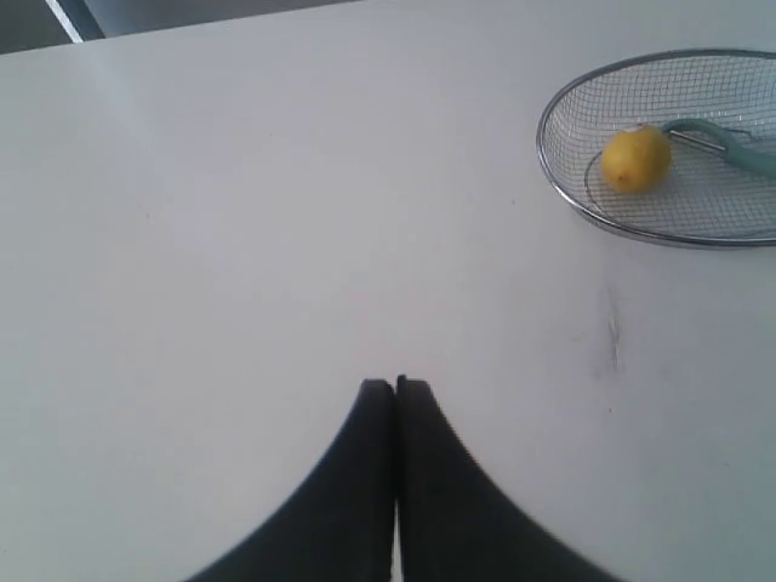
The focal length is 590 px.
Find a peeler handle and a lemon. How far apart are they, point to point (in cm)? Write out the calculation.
Peeler handle: at (749, 160), depth ~ 53.8 cm
Lemon: at (637, 157), depth ~ 50.8 cm
Offset in the image plane ~ 11.2 cm
Depth offset = 53.8 - 50.8 = 3.0 cm
Straight-line distance = sqrt(offset in the image plane**2 + depth offset**2) = sqrt(11.2**2 + 3.0**2) = 11.6 cm
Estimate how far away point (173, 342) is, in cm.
53.5
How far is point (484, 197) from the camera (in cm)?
58.0
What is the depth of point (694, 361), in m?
0.472
